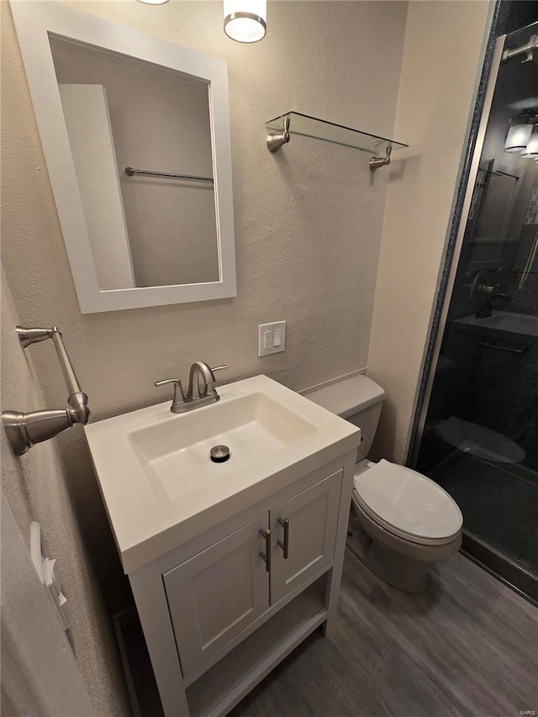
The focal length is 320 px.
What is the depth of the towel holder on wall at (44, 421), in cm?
37.9
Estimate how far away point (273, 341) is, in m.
1.28
